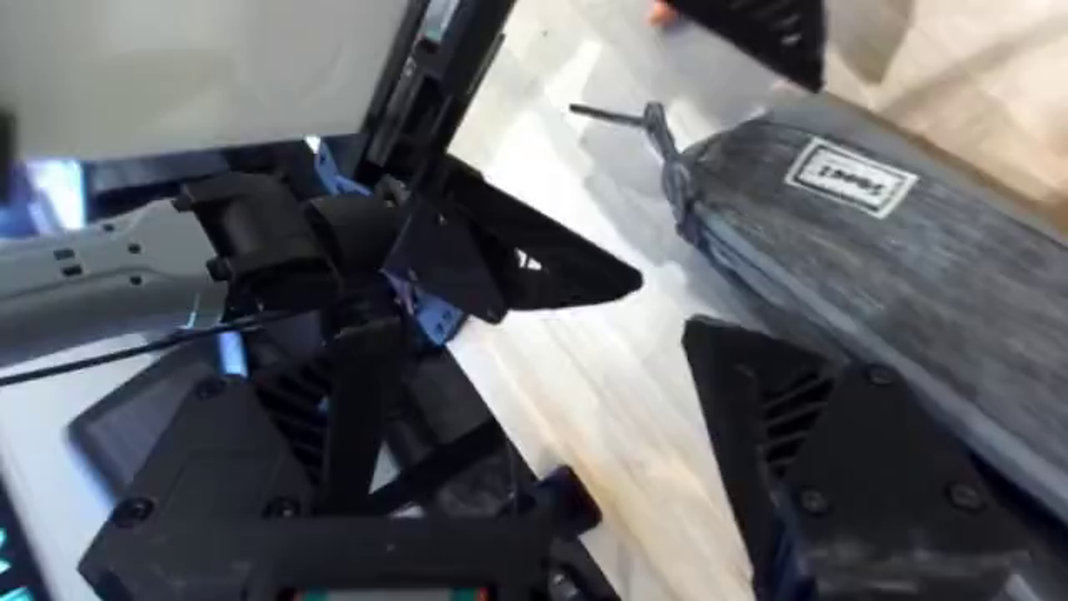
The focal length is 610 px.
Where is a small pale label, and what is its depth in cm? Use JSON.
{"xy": [855, 181], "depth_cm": 20.5}
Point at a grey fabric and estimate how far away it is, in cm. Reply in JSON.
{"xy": [925, 289], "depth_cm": 18.0}
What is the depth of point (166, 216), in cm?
34.3
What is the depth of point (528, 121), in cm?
36.0
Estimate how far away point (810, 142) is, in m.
0.220
